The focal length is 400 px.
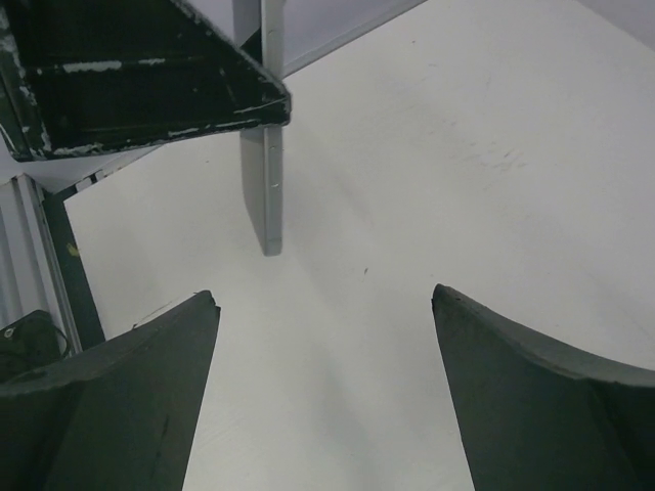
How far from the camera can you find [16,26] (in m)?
0.099

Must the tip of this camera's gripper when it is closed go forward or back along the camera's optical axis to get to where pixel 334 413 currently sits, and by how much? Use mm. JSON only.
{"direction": "forward", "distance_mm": 207}

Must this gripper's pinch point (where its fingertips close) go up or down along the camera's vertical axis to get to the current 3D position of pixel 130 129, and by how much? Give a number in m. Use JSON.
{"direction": "up", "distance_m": 0.055}

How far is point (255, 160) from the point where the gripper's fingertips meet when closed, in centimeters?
7.2

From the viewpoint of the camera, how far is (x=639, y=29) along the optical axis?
46.6 cm

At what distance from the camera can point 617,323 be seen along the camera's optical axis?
35.1cm

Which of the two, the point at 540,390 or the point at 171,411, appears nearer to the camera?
the point at 540,390

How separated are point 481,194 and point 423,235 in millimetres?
78

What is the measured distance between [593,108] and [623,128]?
3.8cm

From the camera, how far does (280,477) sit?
0.342 metres

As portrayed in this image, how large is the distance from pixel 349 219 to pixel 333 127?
0.423 ft

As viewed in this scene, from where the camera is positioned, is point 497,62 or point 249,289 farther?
point 497,62

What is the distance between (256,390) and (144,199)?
0.271m

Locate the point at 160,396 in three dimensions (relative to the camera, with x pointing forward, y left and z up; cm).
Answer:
(9.9, 4.2, -3.6)

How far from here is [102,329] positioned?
42.6 cm

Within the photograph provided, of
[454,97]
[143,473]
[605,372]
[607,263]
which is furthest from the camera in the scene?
[454,97]

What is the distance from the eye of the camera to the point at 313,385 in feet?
1.208

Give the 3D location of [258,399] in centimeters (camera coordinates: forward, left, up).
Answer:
(37.1, 6.6, -13.8)

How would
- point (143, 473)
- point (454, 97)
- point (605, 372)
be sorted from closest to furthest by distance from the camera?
point (605, 372)
point (143, 473)
point (454, 97)

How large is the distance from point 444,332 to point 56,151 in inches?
5.16

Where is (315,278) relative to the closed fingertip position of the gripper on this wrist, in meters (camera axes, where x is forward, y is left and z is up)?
(0.260, 0.012, -0.011)

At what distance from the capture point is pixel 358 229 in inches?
16.70

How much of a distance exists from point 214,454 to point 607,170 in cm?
47.7

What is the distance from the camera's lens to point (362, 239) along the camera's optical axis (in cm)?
41.9

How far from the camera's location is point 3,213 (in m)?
0.509

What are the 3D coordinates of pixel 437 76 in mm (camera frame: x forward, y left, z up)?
(493, -135, 217)

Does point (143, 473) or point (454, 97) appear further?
point (454, 97)
